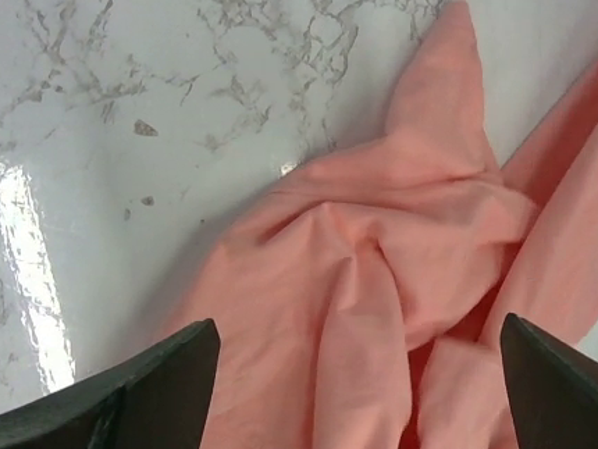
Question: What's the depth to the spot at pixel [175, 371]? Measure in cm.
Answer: It's about 12 cm away.

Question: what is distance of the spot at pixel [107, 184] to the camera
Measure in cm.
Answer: 27 cm or so.

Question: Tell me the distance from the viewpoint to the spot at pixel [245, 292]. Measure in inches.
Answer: Maybe 11 in.

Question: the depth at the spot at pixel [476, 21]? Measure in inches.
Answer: The spot at pixel [476, 21] sits about 12 in away.

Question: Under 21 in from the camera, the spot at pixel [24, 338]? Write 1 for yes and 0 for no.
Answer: 1

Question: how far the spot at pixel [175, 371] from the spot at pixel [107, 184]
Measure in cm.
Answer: ~17 cm

